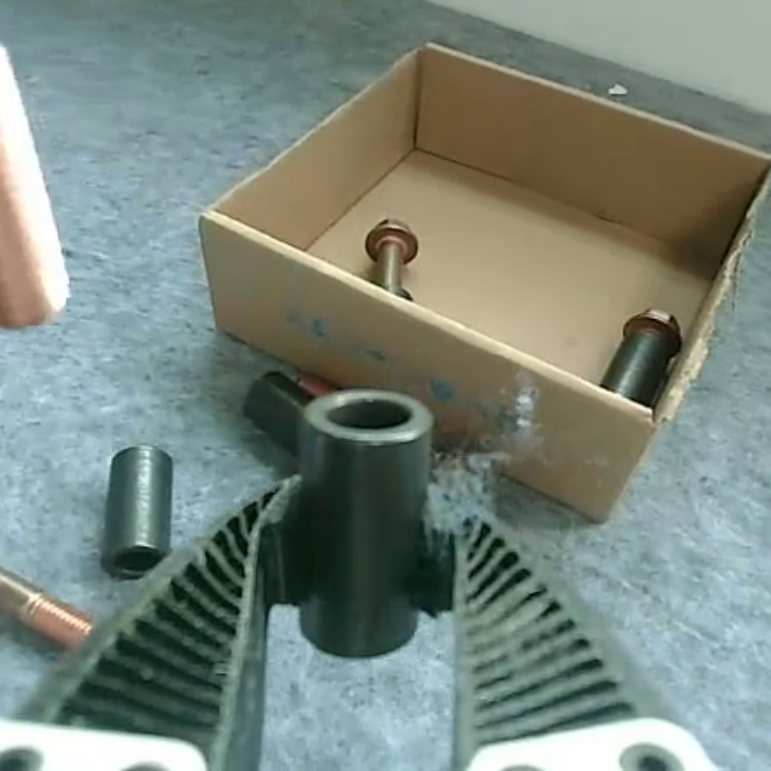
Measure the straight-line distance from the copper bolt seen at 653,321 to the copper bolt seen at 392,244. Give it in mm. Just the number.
102
